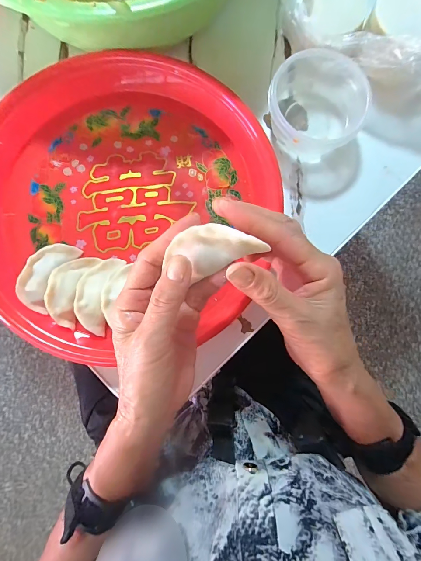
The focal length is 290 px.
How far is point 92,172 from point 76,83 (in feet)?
0.31

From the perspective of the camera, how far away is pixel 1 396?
0.93 m

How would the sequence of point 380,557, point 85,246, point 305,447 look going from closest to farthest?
point 380,557 < point 305,447 < point 85,246

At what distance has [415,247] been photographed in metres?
0.98

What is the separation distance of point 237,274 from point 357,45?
28.9 cm

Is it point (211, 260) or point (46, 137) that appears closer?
point (211, 260)

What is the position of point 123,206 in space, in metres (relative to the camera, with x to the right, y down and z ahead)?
(-0.095, -0.081, 0.324)

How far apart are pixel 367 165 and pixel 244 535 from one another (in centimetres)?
36.7

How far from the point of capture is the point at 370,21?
301mm

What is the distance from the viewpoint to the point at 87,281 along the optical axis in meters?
0.30

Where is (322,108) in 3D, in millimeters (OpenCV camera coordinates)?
(128, -197, 339)

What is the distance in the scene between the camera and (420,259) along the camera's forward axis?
3.183 ft

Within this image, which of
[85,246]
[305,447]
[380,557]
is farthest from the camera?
[85,246]

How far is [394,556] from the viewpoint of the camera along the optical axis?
171mm

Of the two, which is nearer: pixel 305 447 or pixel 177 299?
pixel 177 299

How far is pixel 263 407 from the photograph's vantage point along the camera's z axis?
0.36 metres

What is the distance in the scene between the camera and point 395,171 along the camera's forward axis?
340mm

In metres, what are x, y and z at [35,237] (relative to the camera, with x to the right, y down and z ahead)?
(-0.188, -0.046, 0.317)

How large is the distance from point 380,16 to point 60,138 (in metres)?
0.36

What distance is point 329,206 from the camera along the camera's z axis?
342mm

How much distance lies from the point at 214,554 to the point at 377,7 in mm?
486

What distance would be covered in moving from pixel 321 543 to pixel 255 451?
13.2 centimetres

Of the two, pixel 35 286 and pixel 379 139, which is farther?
pixel 379 139
